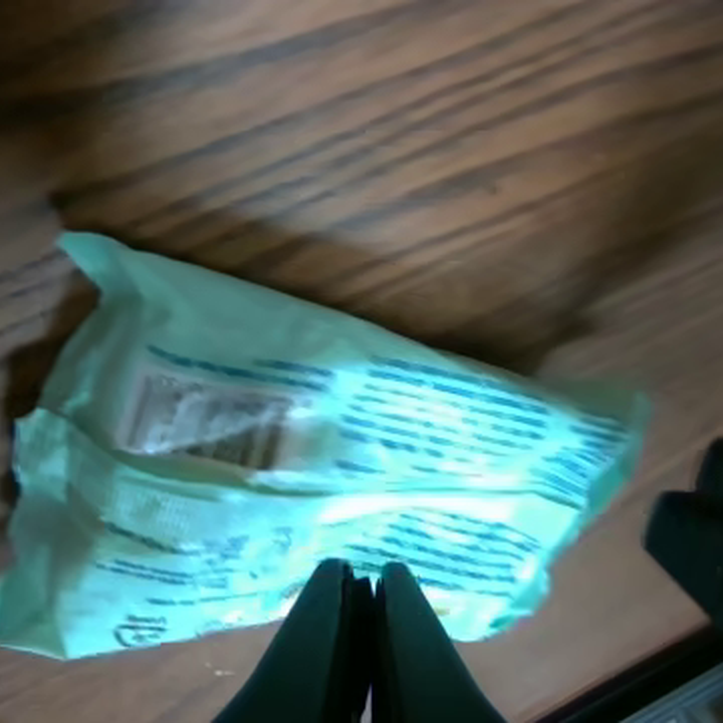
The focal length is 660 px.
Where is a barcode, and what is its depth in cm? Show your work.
Location: (199, 420)
Opposite edges: (135, 411), (281, 437)
Apparent span = √((281 − 135)² + (437 − 411)²) = 148 px
Real span ≈ 2.3 cm
Distance from the camera = focal length × real span / apparent span = 660 × 2.3 / 148 = 10.3 cm
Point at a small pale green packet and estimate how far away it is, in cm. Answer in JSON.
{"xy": [254, 440], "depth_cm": 10.5}
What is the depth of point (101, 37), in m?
0.082
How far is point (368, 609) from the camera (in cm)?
8.4
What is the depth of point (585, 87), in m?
0.114
